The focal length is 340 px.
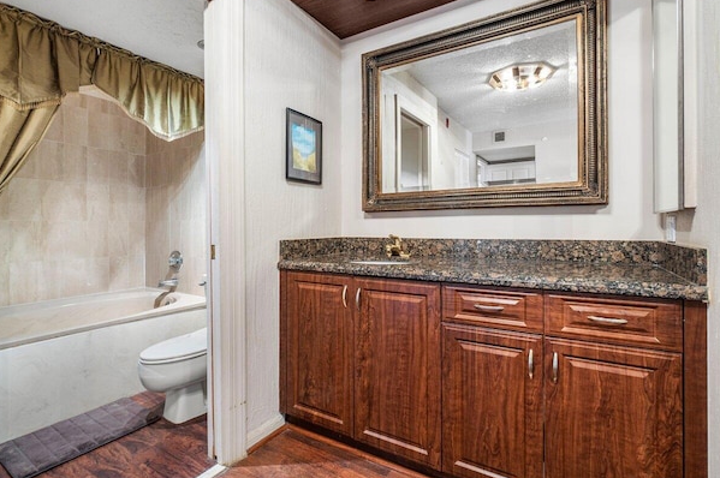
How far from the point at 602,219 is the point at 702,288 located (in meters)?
0.72

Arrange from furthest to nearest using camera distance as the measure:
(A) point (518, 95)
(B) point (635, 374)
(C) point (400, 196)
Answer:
(C) point (400, 196) > (A) point (518, 95) > (B) point (635, 374)

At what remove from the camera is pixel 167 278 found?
3226 mm

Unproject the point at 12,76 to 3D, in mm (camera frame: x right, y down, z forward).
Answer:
(-2019, -947, 1962)

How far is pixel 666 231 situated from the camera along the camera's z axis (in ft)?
4.58

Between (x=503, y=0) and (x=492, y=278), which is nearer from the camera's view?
(x=492, y=278)

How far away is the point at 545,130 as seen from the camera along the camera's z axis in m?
1.71

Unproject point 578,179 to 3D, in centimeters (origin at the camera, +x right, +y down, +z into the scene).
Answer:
(104, -28, 163)

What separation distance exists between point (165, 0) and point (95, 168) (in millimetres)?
1823

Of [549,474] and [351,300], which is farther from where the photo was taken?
[351,300]

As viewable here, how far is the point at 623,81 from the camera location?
1550mm

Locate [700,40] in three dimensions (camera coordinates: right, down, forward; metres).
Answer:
(0.97, -0.57, 0.98)

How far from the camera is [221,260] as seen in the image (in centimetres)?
154

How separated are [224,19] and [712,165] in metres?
1.86

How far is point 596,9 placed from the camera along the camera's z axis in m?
1.57

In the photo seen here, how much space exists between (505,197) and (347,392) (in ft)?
4.16

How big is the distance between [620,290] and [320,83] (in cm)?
191

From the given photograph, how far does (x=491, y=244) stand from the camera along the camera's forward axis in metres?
1.85

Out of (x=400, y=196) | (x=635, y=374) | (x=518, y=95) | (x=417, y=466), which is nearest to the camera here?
(x=635, y=374)

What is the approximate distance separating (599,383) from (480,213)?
102 cm

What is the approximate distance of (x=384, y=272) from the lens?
4.90 ft

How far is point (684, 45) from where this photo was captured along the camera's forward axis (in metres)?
1.09

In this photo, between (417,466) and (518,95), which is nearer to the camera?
(417,466)
